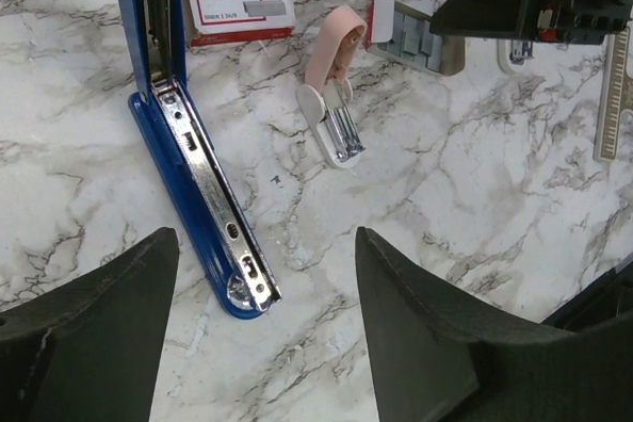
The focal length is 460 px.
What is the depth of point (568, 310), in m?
0.44
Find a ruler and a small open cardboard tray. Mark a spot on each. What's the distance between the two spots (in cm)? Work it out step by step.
Ruler: pixel (618, 95), depth ≈ 46.3 cm
Small open cardboard tray: pixel (416, 33), depth ≈ 35.0 cm
Gap across the image ≈ 23.9 cm
Depth gap = 46.3 − 35.0 = 11.3 cm
Total distance = √(gap across the image² + depth gap²) = √(23.9² + 11.3²) = 26.4 cm
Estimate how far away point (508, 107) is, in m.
0.41
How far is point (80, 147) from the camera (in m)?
0.25
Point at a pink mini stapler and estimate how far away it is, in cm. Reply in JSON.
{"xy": [330, 77], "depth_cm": 29.2}
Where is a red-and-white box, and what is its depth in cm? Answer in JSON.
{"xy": [239, 5], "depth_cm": 27.9}
